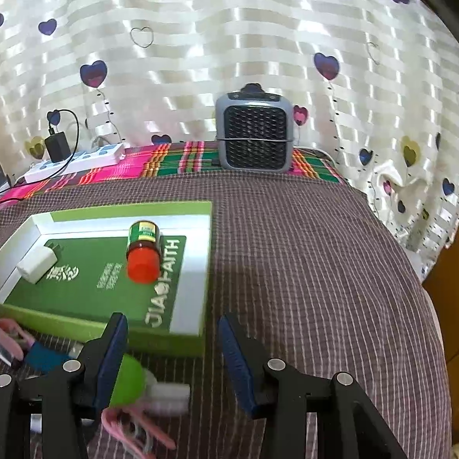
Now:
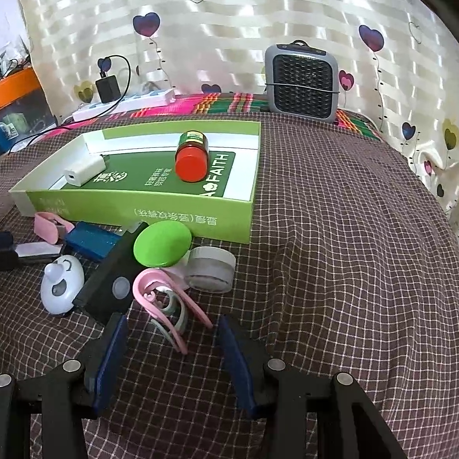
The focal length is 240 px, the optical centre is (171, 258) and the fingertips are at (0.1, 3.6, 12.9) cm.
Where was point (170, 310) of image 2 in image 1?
[137, 435]
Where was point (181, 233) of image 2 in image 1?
[136, 373]
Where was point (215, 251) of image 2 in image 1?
[168, 388]
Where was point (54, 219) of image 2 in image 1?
[14, 329]
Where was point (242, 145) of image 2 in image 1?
[193, 225]
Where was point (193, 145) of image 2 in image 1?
[145, 245]
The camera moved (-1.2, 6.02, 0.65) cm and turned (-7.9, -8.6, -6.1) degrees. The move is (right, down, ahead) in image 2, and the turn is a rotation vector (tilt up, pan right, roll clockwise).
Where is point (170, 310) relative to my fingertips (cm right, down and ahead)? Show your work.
Same point in image 1: (137, 435)
Lens distortion: too large to triangulate
Depth ≈ 11.9 cm
Right of the camera = (x - centre x) · depth / focal length = (170 - 171) · 11.9 / 240 = 0.0 cm
Down from the camera = (y - centre y) · depth / focal length = (310 - 258) · 11.9 / 240 = 2.6 cm
From the fingertips = (right, down, depth) - fingertips = (0.0, 2.6, 11.9) - (0.1, 3.6, 12.9) = (-0.1, -1.0, -1.0) cm
Would the fingertips close on that exact spot? maybe
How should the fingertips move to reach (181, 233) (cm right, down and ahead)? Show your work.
Same point in image 1: (136, 373)
Lens distortion: too large to triangulate
Depth ≈ 13.1 cm
Right of the camera = (x - centre x) · depth / focal length = (181 - 171) · 13.1 / 240 = 0.5 cm
Down from the camera = (y - centre y) · depth / focal length = (233 - 258) · 13.1 / 240 = -1.4 cm
From the fingertips = (right, down, depth) - fingertips = (0.5, -1.4, 13.1) - (0.1, 3.6, 12.9) = (0.4, -5.0, 0.2) cm
Would the fingertips close on that exact spot? no
